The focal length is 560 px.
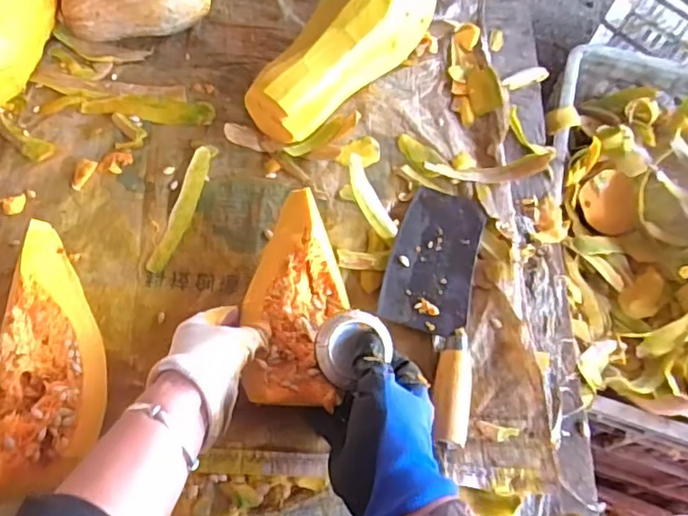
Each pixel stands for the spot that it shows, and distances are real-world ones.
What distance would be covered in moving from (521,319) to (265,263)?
25.4 centimetres

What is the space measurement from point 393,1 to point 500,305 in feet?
1.13

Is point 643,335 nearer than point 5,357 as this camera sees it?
No

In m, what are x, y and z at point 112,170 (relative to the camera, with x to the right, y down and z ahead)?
(-0.257, -0.097, 0.596)

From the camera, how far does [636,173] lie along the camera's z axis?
2.309 ft

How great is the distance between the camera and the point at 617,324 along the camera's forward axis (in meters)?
0.65

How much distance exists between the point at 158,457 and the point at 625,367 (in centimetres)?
47.3

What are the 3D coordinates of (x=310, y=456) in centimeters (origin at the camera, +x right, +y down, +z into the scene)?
(-3.0, 16.7, 47.4)

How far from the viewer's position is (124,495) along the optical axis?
1.039 ft

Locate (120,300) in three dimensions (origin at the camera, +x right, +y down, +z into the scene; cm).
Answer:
(-21.9, 4.1, 52.8)

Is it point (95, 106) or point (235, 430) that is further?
point (95, 106)

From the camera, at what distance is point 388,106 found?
26.75 inches

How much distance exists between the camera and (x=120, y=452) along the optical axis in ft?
1.09

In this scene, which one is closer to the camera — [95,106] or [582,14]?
[95,106]

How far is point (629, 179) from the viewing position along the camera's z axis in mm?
723

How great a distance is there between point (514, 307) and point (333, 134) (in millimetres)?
266

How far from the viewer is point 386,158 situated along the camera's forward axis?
655mm

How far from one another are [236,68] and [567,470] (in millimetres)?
561

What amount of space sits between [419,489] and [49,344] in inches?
12.44

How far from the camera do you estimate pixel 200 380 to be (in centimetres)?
39.4

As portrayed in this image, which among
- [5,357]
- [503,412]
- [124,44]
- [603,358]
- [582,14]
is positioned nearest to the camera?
[5,357]

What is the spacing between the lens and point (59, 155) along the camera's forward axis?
1.940 feet

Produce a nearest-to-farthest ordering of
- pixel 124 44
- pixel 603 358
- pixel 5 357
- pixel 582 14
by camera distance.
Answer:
pixel 5 357, pixel 603 358, pixel 124 44, pixel 582 14
